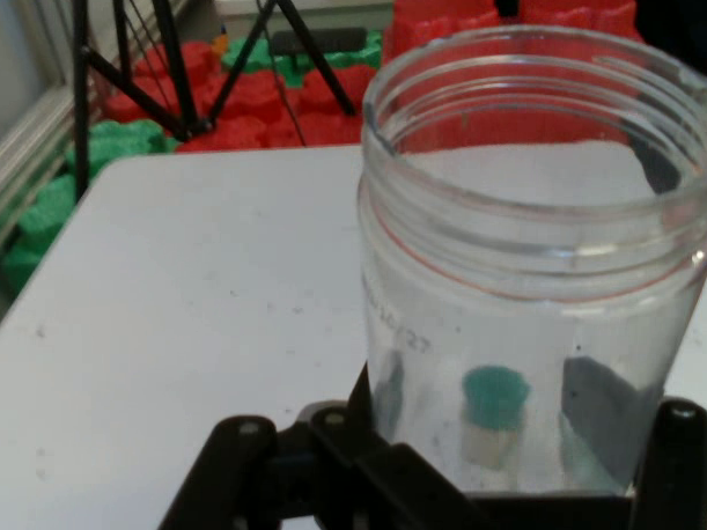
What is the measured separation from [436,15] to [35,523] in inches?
25.17

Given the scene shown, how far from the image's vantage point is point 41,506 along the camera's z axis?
45.1 cm

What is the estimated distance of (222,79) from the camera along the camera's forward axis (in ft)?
3.705

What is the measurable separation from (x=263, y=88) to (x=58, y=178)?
1.081ft

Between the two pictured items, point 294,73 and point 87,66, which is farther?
point 294,73

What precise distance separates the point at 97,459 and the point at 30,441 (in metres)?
0.057

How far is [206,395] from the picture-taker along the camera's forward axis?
1.681 ft

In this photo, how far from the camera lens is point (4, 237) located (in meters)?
0.820

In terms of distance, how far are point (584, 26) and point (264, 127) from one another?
0.428 metres

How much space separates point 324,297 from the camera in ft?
1.924

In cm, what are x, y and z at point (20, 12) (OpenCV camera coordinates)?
(-46.4, -35.3, 97.9)

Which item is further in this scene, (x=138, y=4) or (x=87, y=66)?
(x=138, y=4)

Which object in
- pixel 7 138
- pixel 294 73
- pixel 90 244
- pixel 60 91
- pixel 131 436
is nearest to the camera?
pixel 131 436

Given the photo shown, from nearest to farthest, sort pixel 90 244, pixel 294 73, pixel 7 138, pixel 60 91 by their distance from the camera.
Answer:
pixel 90 244, pixel 7 138, pixel 60 91, pixel 294 73

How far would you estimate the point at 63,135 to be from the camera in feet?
3.168

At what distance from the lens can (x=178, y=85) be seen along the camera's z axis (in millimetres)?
911

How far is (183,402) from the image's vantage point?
509 millimetres

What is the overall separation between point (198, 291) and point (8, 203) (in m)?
0.363

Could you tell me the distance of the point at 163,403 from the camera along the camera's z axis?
0.510 meters

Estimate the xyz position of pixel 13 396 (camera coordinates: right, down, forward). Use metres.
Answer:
(-0.255, 0.099, 0.530)

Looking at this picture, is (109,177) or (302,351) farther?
(109,177)

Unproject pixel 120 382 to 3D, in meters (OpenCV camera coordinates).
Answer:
(-0.175, 0.089, 0.530)

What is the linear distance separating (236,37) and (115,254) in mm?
717
